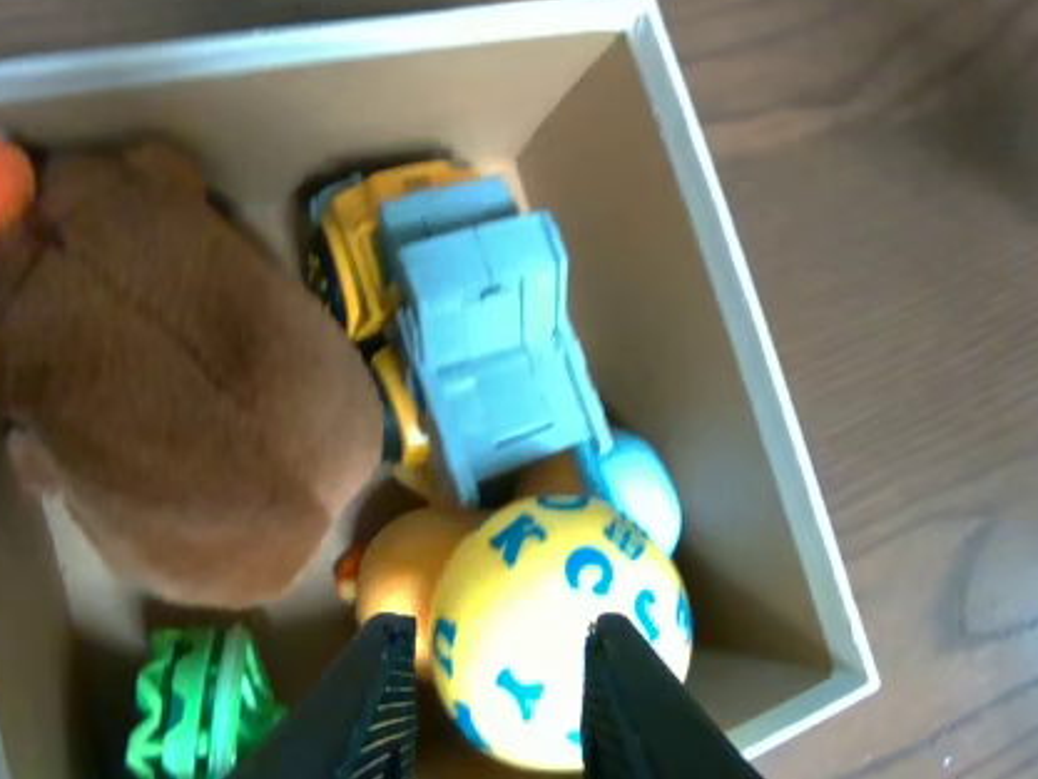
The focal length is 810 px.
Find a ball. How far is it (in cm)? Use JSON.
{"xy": [561, 566], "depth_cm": 17.5}
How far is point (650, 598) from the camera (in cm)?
17.7
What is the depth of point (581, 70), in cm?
22.6
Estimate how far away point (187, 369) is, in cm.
16.1
